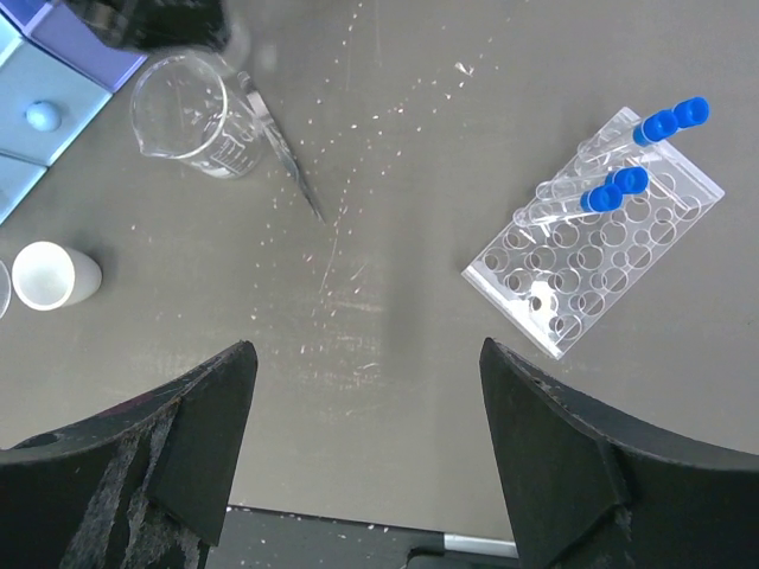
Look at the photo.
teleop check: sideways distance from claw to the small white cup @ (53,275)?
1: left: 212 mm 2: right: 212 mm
1
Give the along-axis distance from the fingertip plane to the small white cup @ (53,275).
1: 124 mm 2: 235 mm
1
